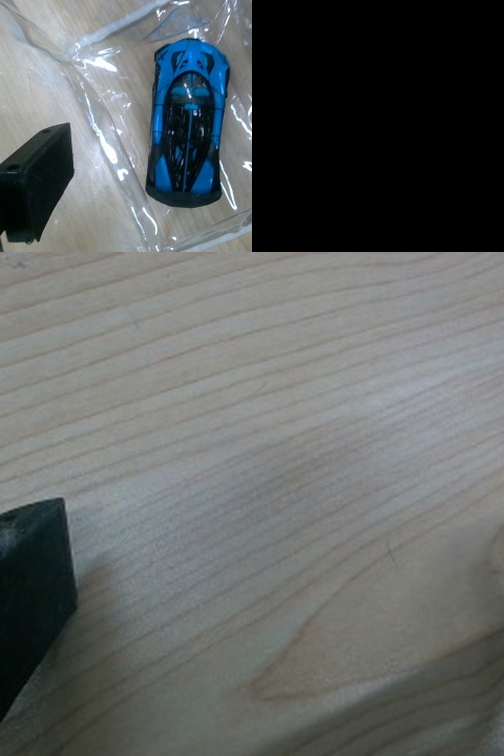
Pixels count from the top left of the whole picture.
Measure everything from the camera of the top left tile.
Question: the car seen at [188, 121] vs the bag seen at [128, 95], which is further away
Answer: The bag is the more distant one.

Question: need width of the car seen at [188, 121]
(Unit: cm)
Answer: Looks like 6.3 cm.

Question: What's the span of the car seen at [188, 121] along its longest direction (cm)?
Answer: Somewhere around 15.1 cm.

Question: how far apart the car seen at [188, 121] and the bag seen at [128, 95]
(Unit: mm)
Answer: Around 67 mm.

